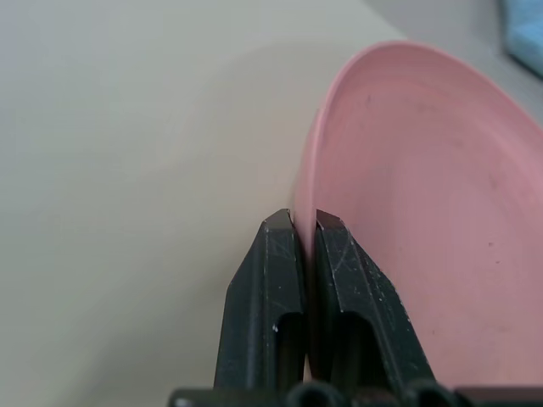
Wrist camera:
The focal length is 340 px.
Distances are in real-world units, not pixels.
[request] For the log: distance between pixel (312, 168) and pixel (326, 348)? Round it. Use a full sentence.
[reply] As the crow flies, pixel (312, 168) to pixel (326, 348) is 4 cm.
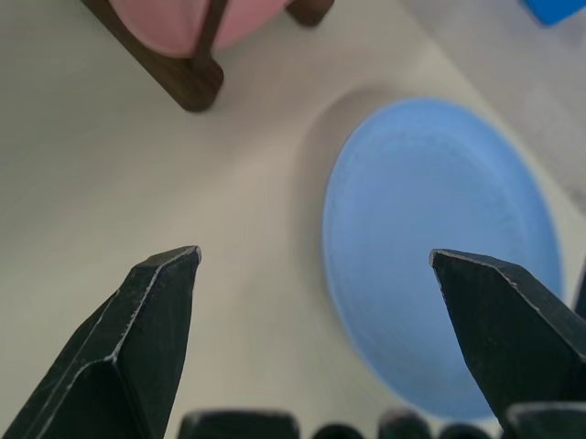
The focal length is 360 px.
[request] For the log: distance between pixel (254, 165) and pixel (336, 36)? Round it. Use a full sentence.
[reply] As the crow flies, pixel (254, 165) to pixel (336, 36) is 12 cm.
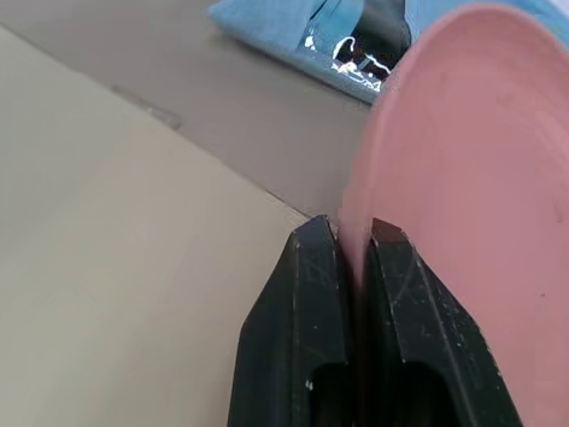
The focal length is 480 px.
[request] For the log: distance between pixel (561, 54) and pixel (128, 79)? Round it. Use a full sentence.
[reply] As the crow flies, pixel (561, 54) to pixel (128, 79) is 20 cm.
